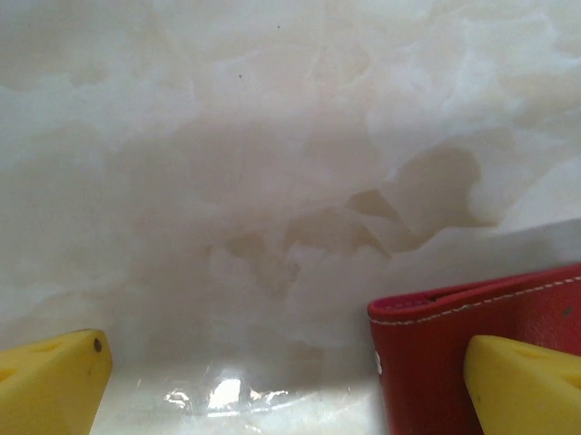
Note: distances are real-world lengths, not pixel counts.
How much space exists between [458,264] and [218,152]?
7.7 centimetres

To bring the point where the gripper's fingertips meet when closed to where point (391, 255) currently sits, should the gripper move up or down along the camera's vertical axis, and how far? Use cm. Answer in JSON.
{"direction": "up", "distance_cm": 2.4}

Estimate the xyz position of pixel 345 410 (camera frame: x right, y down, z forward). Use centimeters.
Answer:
(1.8, 5.7, 10.7)

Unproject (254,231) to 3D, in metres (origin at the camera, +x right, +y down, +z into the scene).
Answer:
(-0.008, 0.003, 0.099)

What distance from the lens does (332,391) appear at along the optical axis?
0.347ft

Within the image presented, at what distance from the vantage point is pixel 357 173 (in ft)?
0.33

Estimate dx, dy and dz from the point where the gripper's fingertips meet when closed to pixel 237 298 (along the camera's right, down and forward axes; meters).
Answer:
(-0.014, -0.012, 0.007)

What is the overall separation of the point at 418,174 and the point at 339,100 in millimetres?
31

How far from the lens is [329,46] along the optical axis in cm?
9.7

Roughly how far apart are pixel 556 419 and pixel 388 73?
0.09m

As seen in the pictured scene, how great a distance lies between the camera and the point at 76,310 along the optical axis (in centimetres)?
9.6

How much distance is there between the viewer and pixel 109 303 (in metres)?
0.10

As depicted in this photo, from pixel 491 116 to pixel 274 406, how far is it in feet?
0.35

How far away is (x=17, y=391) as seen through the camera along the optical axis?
2.51 inches

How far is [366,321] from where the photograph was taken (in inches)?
4.13

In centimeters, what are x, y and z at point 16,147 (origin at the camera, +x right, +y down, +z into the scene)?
(-6.9, -1.9, 9.1)

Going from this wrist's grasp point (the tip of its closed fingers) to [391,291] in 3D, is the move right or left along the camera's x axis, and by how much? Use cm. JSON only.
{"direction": "right", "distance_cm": 3.1}

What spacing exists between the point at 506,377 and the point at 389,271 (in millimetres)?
38

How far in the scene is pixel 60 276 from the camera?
9.5 centimetres

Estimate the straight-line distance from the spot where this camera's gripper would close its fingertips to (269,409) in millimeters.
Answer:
24

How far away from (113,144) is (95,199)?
0.01 m

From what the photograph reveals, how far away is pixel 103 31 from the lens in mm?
91
